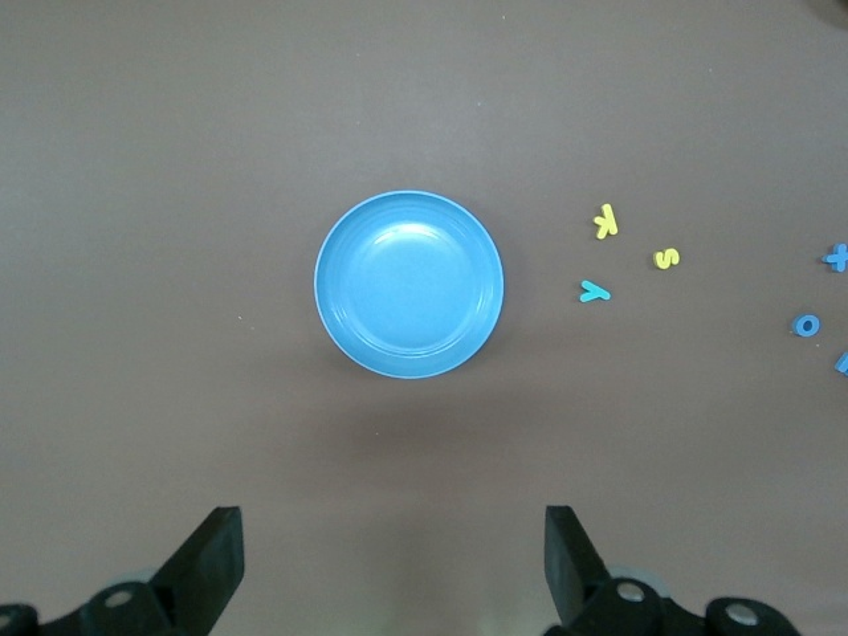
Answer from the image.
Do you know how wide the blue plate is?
About 19.7 centimeters

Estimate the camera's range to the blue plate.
About 55.2 centimeters

